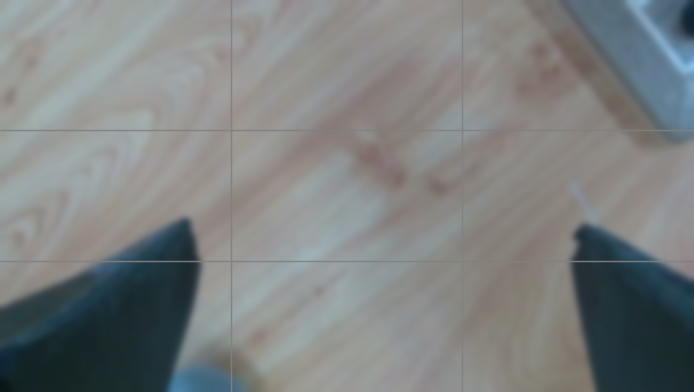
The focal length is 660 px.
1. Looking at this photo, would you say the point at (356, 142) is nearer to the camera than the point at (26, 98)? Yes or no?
Yes.
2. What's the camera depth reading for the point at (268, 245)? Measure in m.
0.328
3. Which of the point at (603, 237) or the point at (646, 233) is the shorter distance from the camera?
point at (603, 237)
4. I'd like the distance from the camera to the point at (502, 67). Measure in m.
0.299
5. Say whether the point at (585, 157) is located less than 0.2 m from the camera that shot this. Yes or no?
No.
